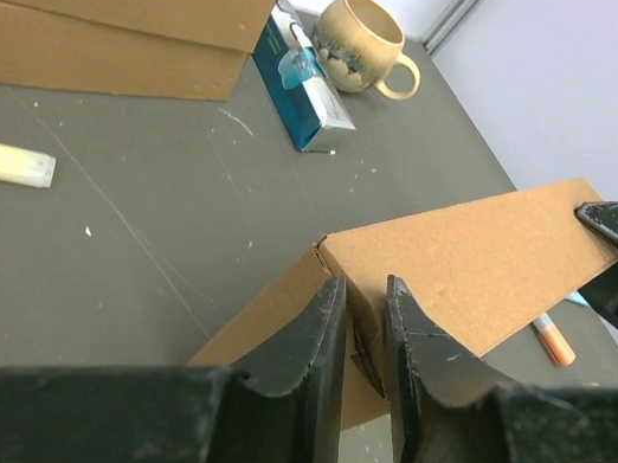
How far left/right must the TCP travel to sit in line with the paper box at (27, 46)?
Left: 22.5 cm
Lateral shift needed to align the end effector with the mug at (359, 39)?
Left: 0.7 cm
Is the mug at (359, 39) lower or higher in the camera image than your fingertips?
Higher
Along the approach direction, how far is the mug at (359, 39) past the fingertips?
~39.2 cm
